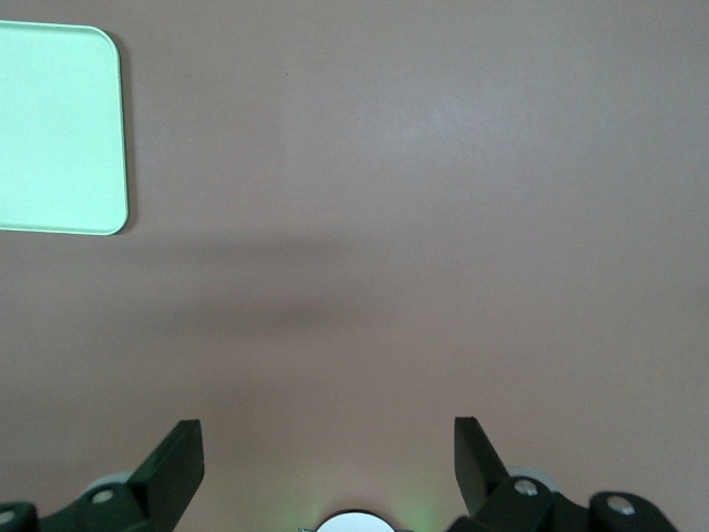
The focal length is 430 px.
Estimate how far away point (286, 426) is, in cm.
66.4
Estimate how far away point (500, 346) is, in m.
0.623
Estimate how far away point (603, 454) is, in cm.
65.8
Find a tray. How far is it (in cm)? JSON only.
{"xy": [62, 154], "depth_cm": 57.6}
